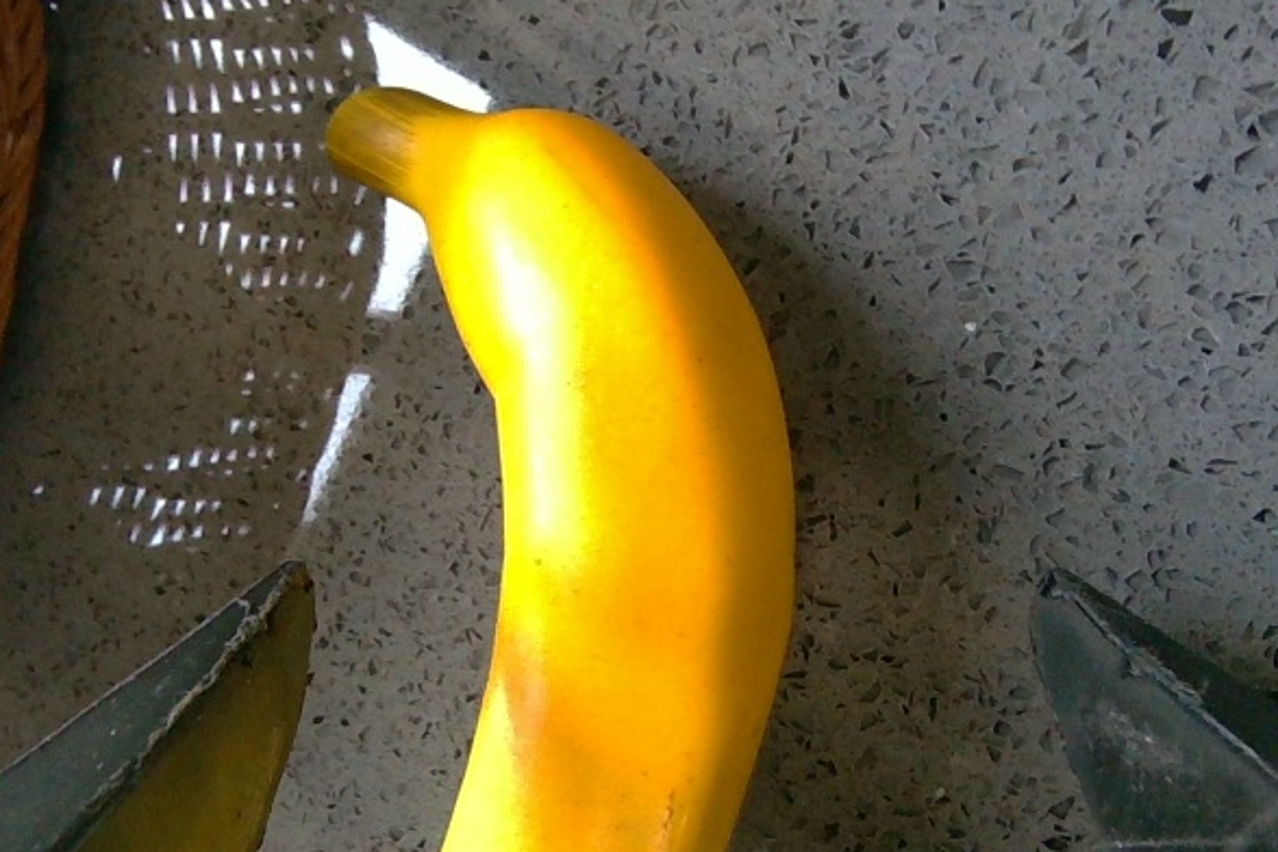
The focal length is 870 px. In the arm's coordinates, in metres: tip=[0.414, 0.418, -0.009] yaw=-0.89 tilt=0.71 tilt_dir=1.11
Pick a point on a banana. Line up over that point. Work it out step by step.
Banana: pixel (605, 320)
Spot straight below the gripper: (669, 590)
Gap right in the image ≈ -0.006 m
Gap up in the image ≈ 0.031 m
Image right, in the arm's axes = (cos(yaw), sin(yaw)) = (cos(-0.89), sin(-0.89)) = (0.629, -0.777)
Image up, in the arm's axes = (-sin(yaw), cos(yaw)) = (0.777, 0.629)
Move = gap right · image right + gap up · image up = -0.006 · (0.629, -0.777) + 0.031 · (0.777, 0.629) = (0.020, 0.024) m
Goal = tip + move = (0.414, 0.418) + (0.020, 0.024) = (0.434, 0.442) m
Distance to move = √(0.020² + 0.024²) = 0.031 m
Lined up to begin with (within 0.02 m)? 0.031 ≥ 0.02, so no
